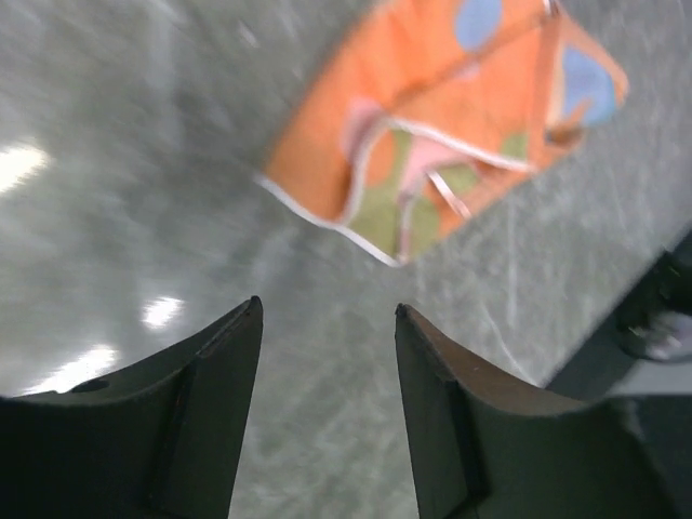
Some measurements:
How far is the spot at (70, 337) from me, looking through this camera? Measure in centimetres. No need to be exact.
21
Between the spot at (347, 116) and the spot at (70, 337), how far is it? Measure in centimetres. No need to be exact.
19
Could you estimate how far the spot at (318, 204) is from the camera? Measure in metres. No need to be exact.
0.25
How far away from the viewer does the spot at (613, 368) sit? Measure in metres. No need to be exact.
0.51
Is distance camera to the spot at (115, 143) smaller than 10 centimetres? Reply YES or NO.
NO
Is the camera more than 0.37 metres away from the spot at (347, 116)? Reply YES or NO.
NO
